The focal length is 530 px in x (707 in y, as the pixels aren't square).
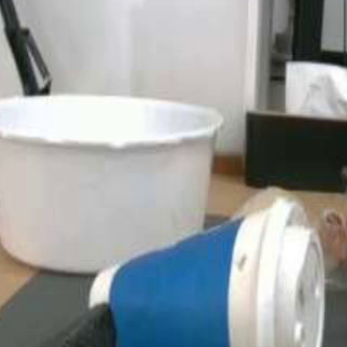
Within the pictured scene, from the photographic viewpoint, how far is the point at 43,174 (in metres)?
0.43

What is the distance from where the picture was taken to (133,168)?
42.9 centimetres

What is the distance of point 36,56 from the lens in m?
0.73

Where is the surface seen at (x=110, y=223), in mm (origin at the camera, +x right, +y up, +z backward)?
(-48, -31, -441)

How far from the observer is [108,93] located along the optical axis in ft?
2.81

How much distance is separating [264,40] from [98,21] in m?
0.26

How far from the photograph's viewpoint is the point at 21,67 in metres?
0.73

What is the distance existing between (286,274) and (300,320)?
0.02 meters

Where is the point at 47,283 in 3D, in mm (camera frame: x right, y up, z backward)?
(-98, -68, -446)

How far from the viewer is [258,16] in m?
0.78

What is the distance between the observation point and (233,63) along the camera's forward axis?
0.77 meters

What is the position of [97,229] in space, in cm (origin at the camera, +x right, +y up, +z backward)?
(-5.8, -3.5, -44.1)

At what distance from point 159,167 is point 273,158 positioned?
304mm

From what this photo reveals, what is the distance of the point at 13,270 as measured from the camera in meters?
0.48

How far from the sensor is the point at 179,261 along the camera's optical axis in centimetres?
28.5
